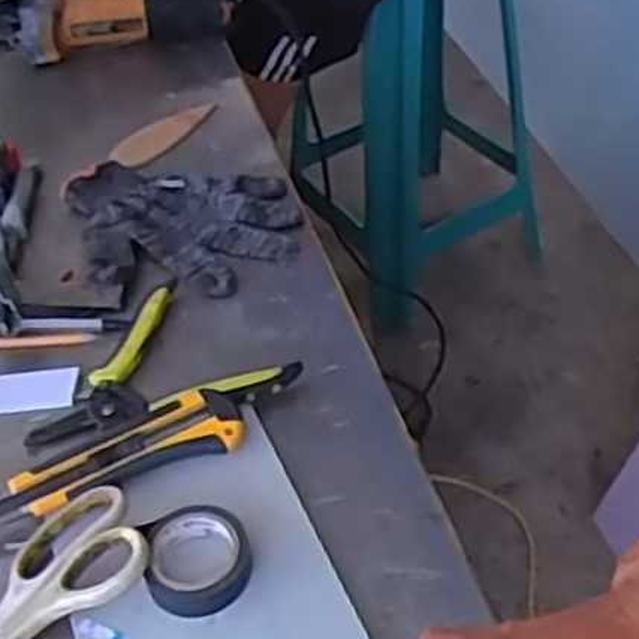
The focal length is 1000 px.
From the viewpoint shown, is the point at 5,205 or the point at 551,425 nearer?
the point at 5,205

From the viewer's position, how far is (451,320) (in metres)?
1.723

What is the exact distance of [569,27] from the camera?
1910 mm

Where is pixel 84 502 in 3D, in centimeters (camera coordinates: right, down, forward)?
(-13.5, 10.4, 59.2)

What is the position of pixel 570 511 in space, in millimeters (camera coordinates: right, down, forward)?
(362, 274, 1468)

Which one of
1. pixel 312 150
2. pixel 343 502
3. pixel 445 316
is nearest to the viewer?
pixel 343 502

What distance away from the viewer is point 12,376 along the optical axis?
681mm

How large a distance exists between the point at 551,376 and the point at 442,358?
0.596ft

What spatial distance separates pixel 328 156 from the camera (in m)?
1.970

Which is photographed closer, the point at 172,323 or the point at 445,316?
the point at 172,323

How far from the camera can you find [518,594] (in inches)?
54.41

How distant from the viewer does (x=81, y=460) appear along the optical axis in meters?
0.601

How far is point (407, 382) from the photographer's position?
162.6cm

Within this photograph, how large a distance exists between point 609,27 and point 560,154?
27.3 centimetres

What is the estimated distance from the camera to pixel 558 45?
1.914 metres

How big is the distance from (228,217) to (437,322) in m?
0.971

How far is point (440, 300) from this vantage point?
5.697 ft

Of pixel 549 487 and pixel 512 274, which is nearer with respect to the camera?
pixel 549 487

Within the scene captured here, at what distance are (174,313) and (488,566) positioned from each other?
82.9 cm

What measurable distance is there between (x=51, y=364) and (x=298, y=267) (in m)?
0.189

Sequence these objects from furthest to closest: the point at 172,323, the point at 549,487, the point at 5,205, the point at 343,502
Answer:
the point at 549,487
the point at 5,205
the point at 172,323
the point at 343,502

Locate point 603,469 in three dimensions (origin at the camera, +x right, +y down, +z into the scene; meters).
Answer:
(0.425, 0.223, 1.517)

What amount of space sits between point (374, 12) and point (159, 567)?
1.026m
